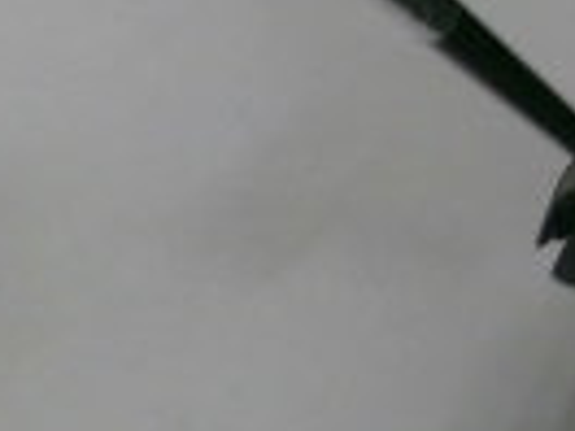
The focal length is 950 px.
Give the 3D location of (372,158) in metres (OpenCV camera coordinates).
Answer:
(0.031, -0.021, 0.350)

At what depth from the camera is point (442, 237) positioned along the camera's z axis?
1.123ft

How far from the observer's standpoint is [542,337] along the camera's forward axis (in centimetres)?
33.5

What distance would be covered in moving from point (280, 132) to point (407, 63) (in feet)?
0.299

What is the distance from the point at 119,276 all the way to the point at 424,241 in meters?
0.118

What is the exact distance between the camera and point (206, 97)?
329mm

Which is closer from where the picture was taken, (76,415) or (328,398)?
(76,415)

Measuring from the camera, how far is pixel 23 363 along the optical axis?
0.236 metres

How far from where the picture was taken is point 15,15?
0.310m

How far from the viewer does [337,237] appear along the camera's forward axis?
31.7 centimetres

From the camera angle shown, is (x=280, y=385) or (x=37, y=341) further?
(x=280, y=385)

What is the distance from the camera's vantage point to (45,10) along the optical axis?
318 millimetres

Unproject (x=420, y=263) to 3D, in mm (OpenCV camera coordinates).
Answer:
(46, 16, 328)

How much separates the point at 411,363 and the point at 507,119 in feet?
0.508

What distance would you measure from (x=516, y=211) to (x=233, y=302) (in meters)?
0.145

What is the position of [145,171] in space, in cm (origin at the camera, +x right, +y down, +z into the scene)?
(-4.4, -1.4, 29.5)

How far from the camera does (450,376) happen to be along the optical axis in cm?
30.2

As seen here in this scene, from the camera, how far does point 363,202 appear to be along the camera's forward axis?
33.3cm

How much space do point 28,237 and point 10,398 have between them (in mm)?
49

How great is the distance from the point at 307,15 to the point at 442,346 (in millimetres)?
153
